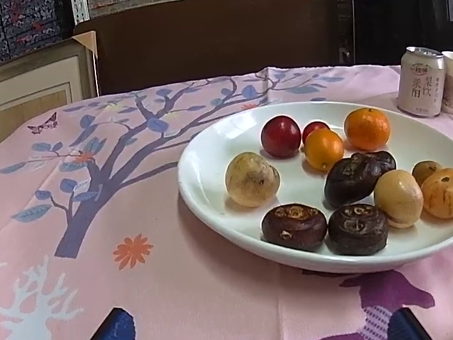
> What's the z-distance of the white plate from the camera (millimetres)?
From the viewpoint of this photo, the white plate is 331 millimetres away.
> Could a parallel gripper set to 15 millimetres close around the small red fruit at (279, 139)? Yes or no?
no
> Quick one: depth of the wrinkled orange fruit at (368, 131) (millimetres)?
The distance from the camera to the wrinkled orange fruit at (368, 131) comes out to 320 millimetres.
